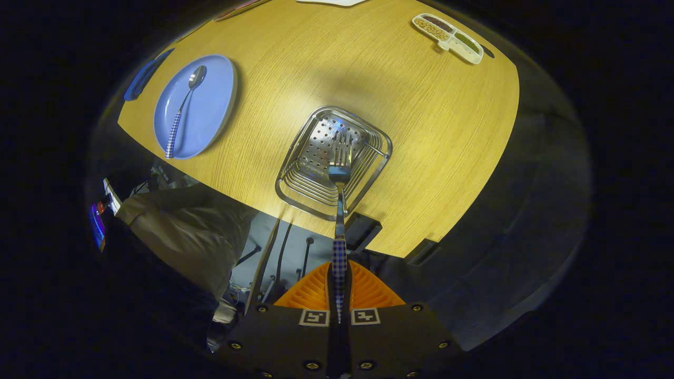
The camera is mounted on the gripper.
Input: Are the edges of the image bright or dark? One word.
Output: Dark
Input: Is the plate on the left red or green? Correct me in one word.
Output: Blue
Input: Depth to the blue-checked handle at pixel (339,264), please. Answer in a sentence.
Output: The picture puts the blue-checked handle at pixel (339,264) at a depth of 4.9 inches.
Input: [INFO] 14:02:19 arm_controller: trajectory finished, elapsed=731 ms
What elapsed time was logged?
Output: 731 ms
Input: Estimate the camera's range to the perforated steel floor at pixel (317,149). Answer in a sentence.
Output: Along the camera's viewing axis, the perforated steel floor at pixel (317,149) is 8.6 inches out.
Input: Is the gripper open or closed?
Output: The gripper is closed around the fork's handle.
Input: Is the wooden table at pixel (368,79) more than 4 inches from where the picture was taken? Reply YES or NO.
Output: YES
